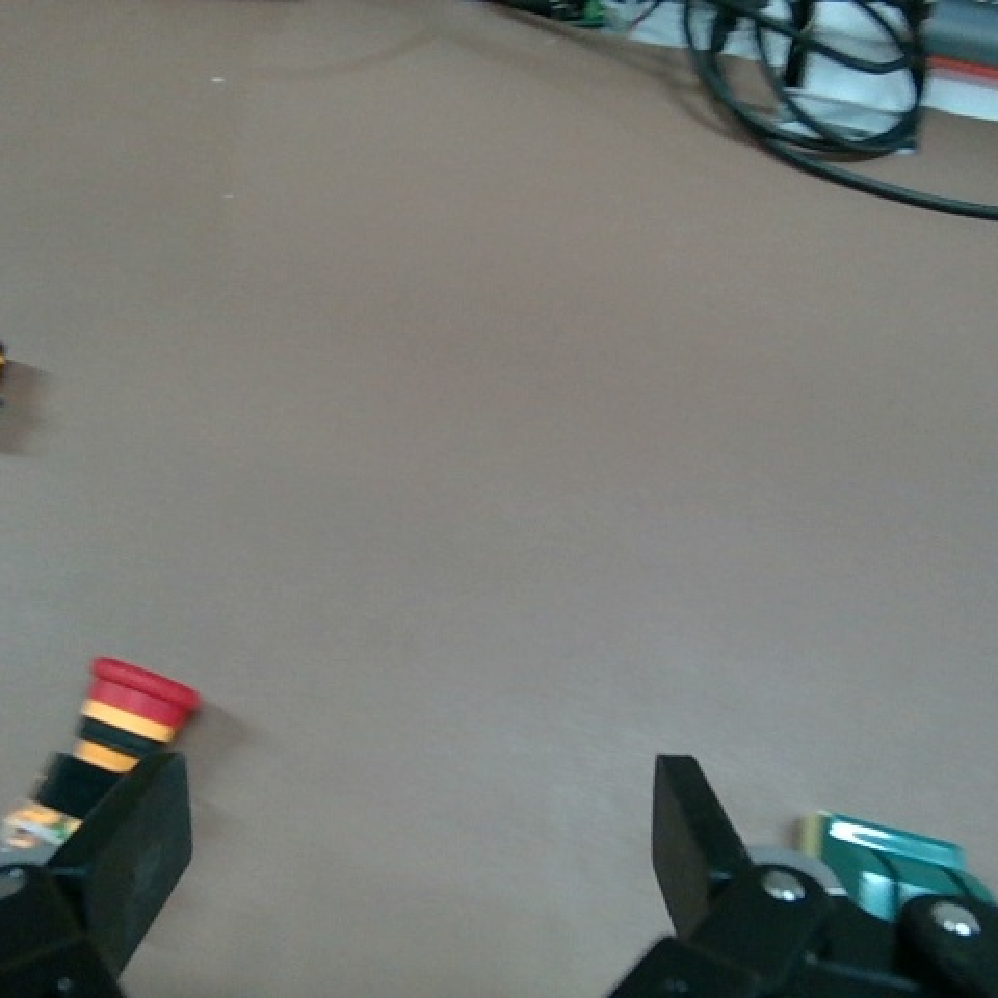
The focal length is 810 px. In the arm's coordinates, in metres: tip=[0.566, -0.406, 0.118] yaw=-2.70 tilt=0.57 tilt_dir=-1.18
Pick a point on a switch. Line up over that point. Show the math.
Switch: at (888, 857)
Spot straight below the gripper: (450, 858)
Offset right in the picture ≈ 0.135 m
Offset up in the picture ≈ -0.005 m
Picture right, in the arm's axes = (cos(yaw), sin(yaw)) = (cos(-2.70), sin(-2.70)) = (-0.904, -0.427)
Picture up, in the arm's axes = (-sin(yaw), cos(yaw)) = (0.427, -0.904)
Move = offset right · picture right + offset up · picture up = 0.135 · (-0.904, -0.427) + (-0.005) · (0.427, -0.904) = (-0.124, -0.053) m
Goal = tip + move = (0.566, -0.406) + (-0.124, -0.053) = (0.442, -0.459) m
Distance to move = √((-0.124)² + (-0.053)²) = 0.135 m
Lined up before the move (within 0.02 m)? 0.135 ≥ 0.02, so no
